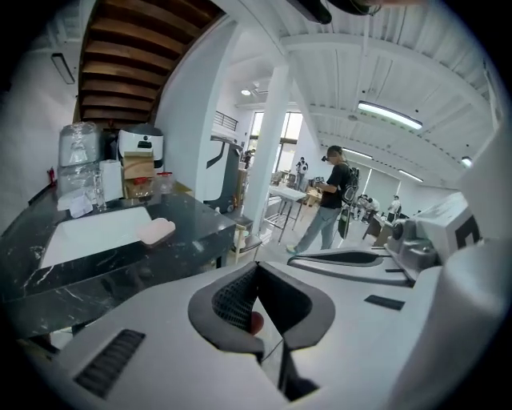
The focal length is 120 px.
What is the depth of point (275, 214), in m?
2.685
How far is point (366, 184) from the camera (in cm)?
436.5
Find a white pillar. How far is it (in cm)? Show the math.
Location: (268, 152)
Opposite edges: (256, 147), (276, 151)
Apparent size = √((276 - 256)² + (151 - 147)²) = 20 px
Actual size ≈ 28.2 cm
Distance = focal length × actual size / apparent size = 120 × 28.2 / 20 = 169.2 cm
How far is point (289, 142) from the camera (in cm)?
613.7
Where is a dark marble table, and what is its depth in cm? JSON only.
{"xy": [188, 221], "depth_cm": 46.5}
